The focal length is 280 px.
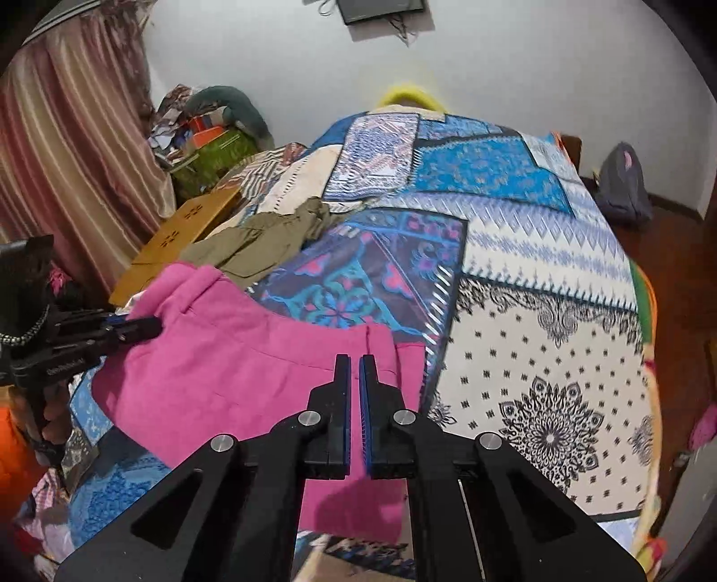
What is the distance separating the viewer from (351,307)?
0.887 ft

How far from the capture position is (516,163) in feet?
1.13

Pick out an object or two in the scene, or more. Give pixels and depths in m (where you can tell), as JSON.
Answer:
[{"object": "curtain", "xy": [67, 157]}, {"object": "pink pants", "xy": [224, 372], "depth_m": 0.186}, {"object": "grey bag", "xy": [623, 188]}]

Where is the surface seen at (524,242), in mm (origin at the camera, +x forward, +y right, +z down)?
(258, 194, -60)

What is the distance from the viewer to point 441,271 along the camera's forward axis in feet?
0.87

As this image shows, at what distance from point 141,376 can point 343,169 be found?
52.7 cm

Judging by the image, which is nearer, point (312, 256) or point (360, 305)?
point (360, 305)

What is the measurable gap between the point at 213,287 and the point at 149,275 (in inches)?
24.45

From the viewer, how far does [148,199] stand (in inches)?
53.78

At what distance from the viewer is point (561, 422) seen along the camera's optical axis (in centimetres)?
15.9

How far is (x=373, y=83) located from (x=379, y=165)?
106.1 centimetres

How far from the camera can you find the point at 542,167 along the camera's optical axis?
1.050 ft

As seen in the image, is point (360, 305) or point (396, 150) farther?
point (396, 150)

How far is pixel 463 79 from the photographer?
954 mm

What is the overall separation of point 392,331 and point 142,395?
0.22m

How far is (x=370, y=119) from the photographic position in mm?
601

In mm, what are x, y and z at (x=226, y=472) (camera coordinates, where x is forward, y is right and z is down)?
(52, -30, 43)

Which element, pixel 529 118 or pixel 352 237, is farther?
pixel 529 118
